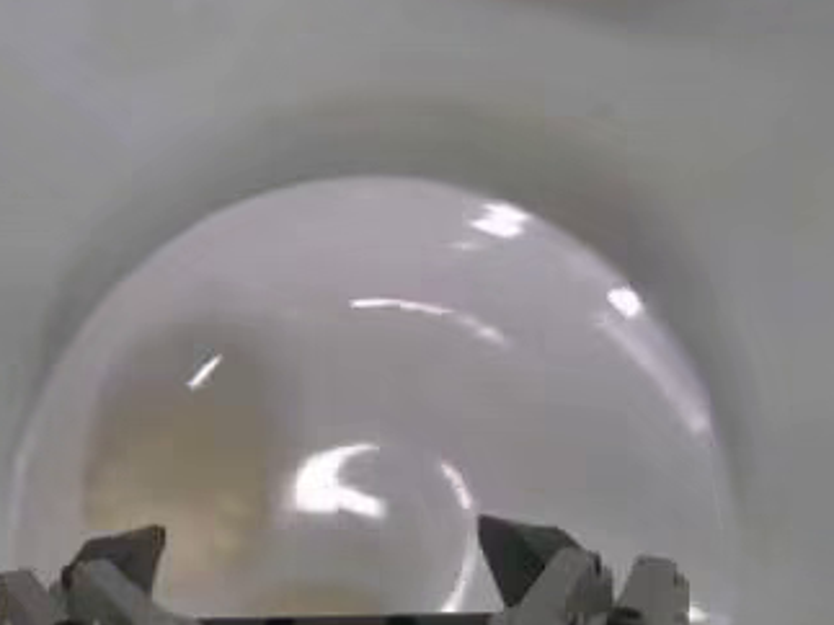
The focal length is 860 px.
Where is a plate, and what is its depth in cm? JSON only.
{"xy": [375, 388], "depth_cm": 38.6}
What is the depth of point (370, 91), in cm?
39.2
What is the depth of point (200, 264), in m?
0.36
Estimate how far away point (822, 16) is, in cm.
40.6
